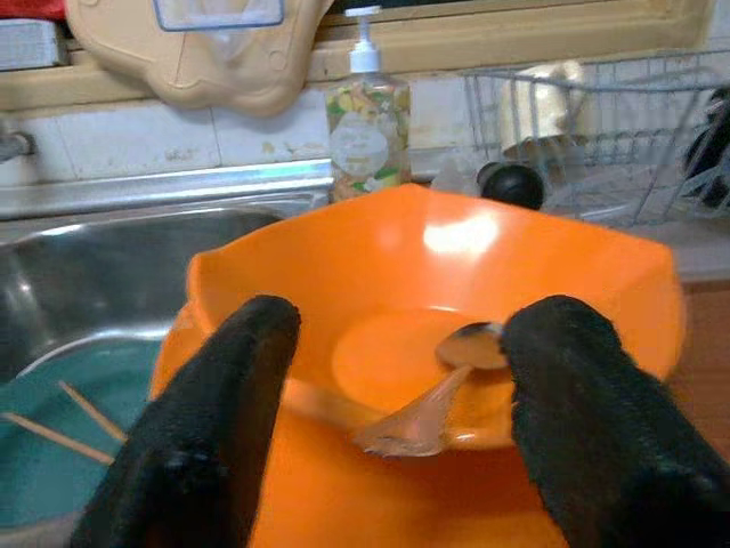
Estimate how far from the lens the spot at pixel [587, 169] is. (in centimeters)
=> About 44.8 cm.
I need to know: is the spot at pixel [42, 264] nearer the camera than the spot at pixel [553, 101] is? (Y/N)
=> N.
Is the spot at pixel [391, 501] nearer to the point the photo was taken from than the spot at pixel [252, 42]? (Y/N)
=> Y.
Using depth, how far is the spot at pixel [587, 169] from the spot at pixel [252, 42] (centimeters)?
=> About 37.0 cm.
